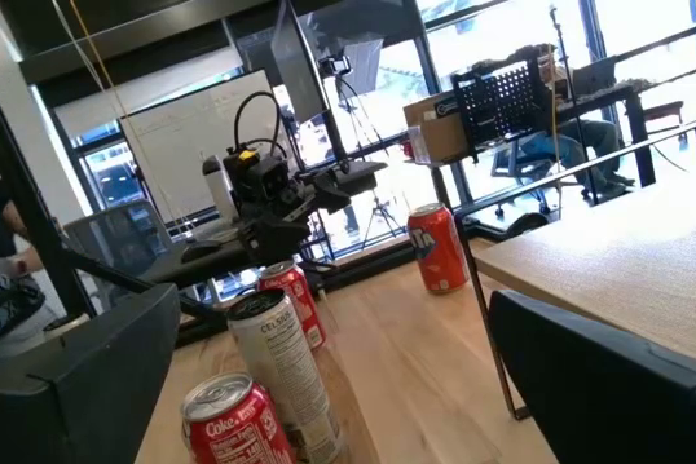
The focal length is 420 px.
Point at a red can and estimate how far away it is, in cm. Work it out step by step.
Location: (432, 232)
Edges: (424, 206), (450, 290)
Apparent size = √((450 - 424)² + (290 - 206)²) = 88 px
Physical size ≈ 12.6 cm
Depth = focal length · physical size / apparent size = 420 · 12.6 / 88 = 60.1 cm
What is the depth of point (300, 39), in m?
1.17
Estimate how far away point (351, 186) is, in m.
1.20
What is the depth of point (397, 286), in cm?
69.4
